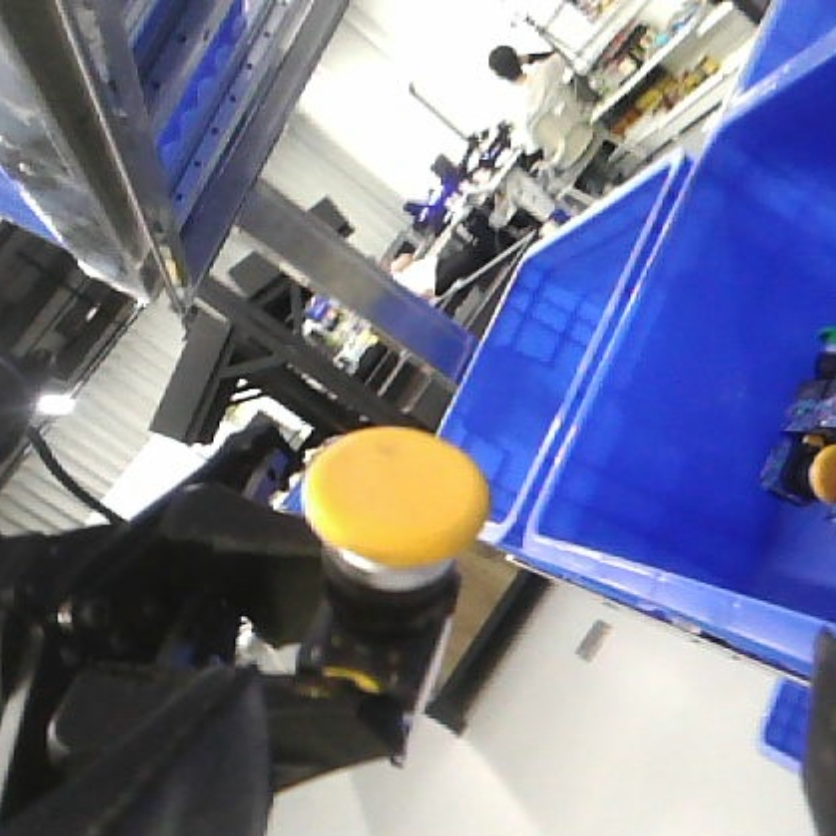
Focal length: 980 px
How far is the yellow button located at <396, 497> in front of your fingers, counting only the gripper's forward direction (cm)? Approximately 8.3 cm
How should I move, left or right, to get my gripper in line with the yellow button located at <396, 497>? Left
